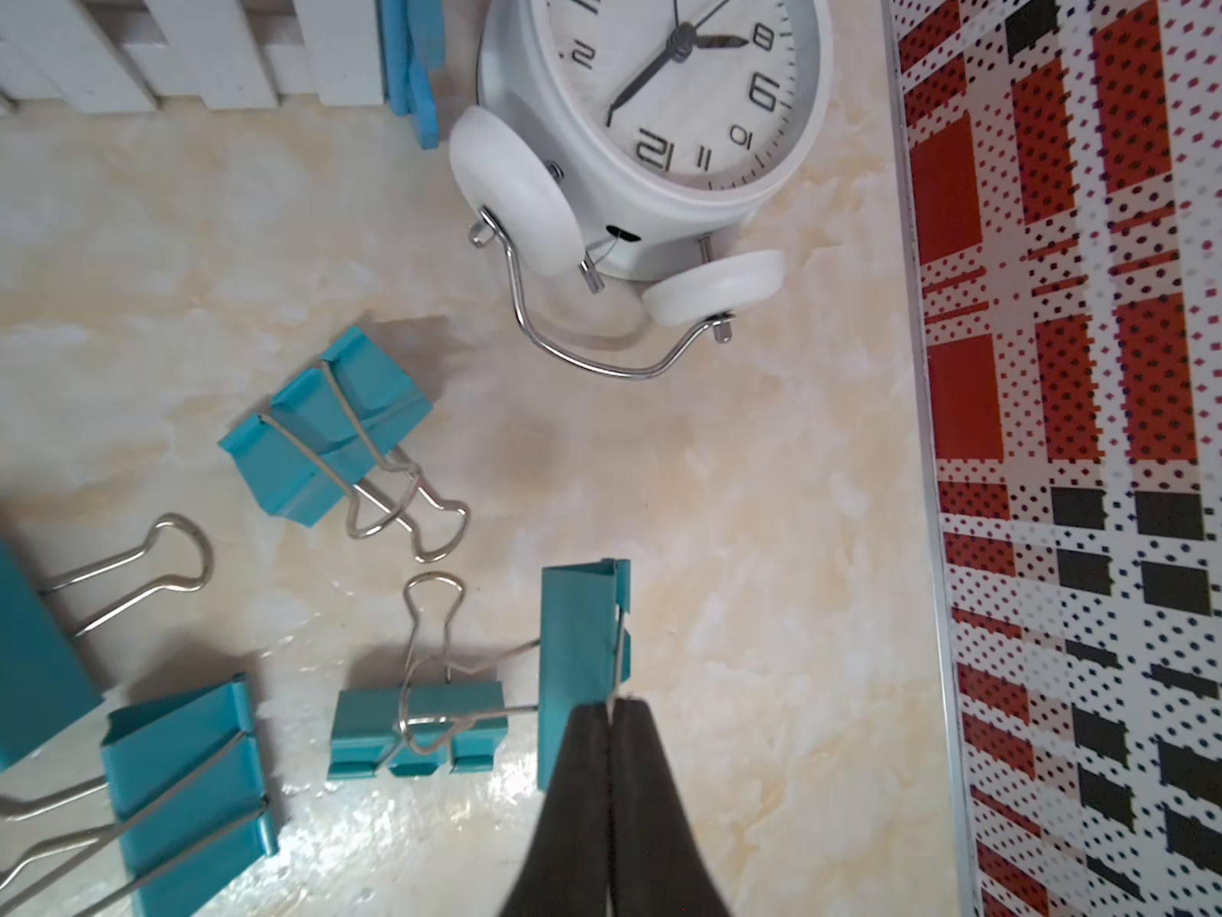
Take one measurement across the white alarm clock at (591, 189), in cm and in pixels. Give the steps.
Actual size ~ 9.8 cm
Endpoints: (461, 189), (780, 189)
Apparent size = 780 - 461 = 319 px
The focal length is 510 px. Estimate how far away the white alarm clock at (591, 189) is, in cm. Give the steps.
Distance = focal length * actual size / apparent size = 510 * 9.8 / 319 = 15.7 cm
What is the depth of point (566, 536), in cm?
19.2
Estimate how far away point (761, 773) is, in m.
0.219
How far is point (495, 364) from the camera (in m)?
0.184
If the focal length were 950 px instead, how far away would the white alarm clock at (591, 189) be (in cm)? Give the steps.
Distance = focal length * actual size / apparent size = 950 * 9.8 / 319 = 29.2 cm
